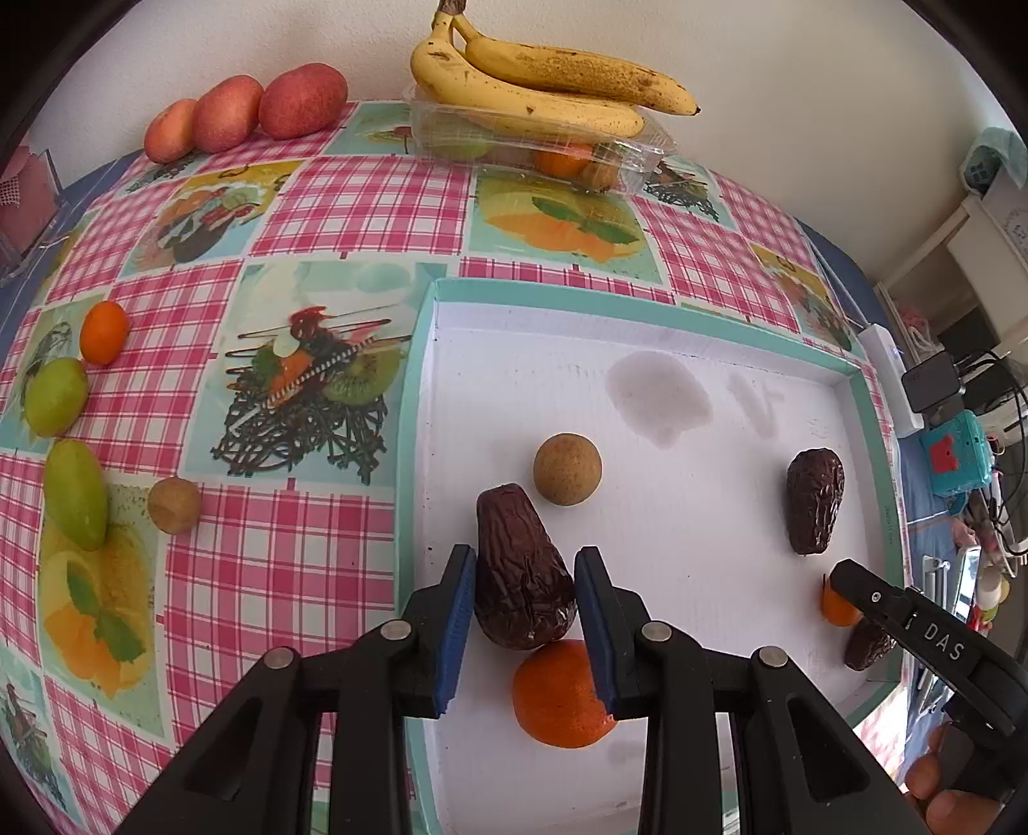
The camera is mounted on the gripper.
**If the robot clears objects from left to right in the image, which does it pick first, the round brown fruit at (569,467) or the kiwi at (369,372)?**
the kiwi

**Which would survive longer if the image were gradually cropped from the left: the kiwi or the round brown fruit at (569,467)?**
the round brown fruit

